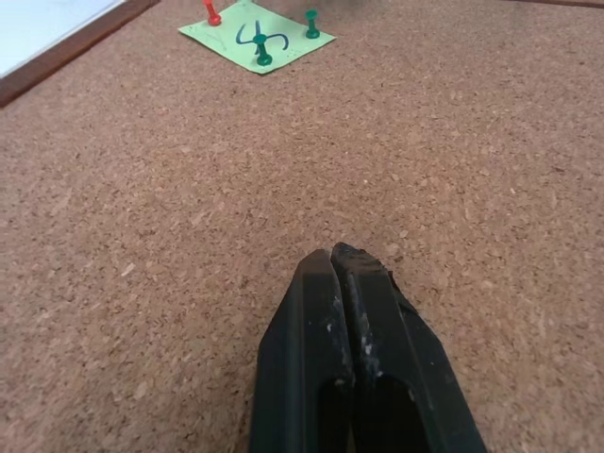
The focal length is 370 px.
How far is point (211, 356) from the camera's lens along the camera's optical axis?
9.2cm

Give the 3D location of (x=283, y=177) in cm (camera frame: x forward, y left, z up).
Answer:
(12.8, 0.6, 1.8)

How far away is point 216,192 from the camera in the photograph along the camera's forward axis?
12.5cm

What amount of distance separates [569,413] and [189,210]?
11.4cm

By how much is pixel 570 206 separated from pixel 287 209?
89 millimetres

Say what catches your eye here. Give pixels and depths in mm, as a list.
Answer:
- note (257, 36): 192 mm

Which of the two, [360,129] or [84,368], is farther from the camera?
[360,129]

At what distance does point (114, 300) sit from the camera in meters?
0.102

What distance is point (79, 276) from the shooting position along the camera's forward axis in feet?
0.354

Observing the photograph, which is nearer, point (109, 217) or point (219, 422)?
point (219, 422)

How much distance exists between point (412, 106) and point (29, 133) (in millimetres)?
159

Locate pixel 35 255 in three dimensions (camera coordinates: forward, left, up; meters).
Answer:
(0.113, 0.083, -0.008)

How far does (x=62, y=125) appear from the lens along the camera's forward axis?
15.4 centimetres

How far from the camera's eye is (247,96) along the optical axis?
160mm

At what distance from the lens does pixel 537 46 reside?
0.575ft

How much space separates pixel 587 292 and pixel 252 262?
9.1cm

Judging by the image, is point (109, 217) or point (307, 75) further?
point (307, 75)

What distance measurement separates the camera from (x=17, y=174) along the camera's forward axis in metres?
0.136
